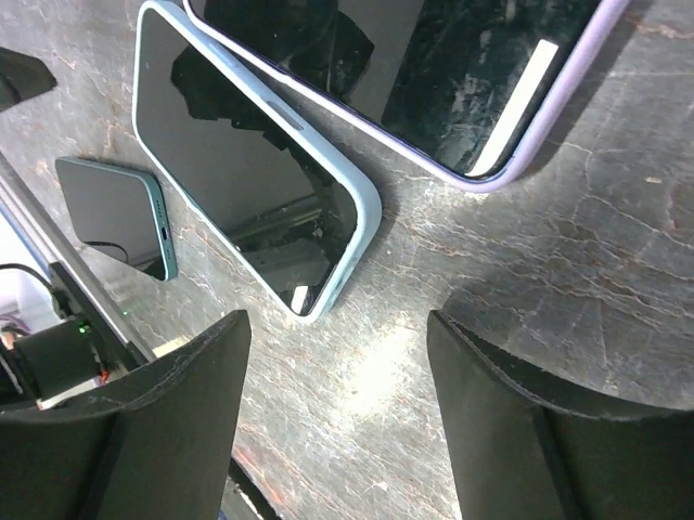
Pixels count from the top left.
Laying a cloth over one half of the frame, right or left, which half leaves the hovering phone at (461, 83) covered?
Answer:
right
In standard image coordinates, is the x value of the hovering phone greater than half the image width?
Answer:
yes
